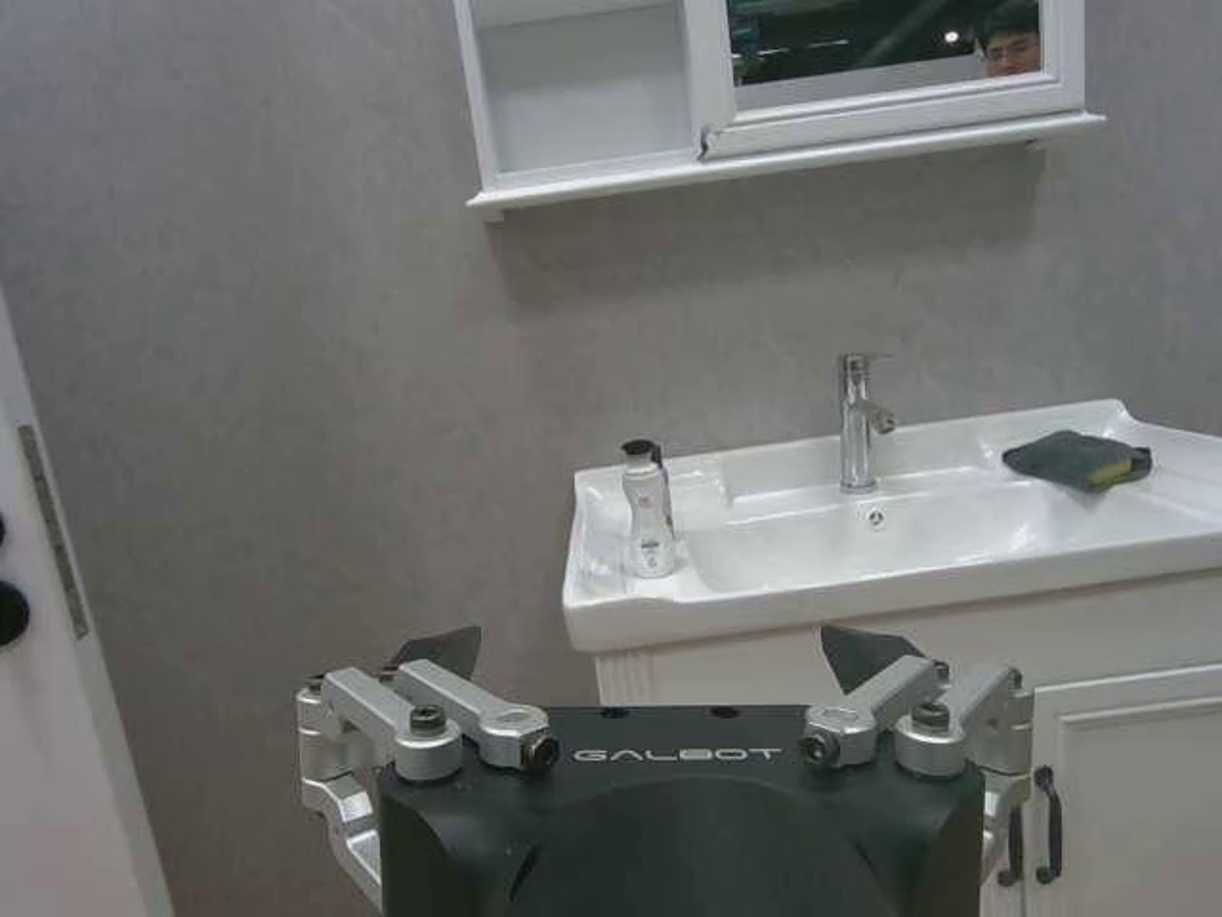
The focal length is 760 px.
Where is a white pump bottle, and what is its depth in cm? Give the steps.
Pixel: (650, 512)
Endpoints: (646, 439), (652, 577)
Size in the image = √((652 − 646)² + (577 − 439)²) = 138 px
Actual size ≈ 14.5 cm
Depth = focal length × actual size / size in the image = 760 × 14.5 / 138 = 79.9 cm
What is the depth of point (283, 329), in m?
1.04
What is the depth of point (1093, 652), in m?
0.68
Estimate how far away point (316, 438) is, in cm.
107.6
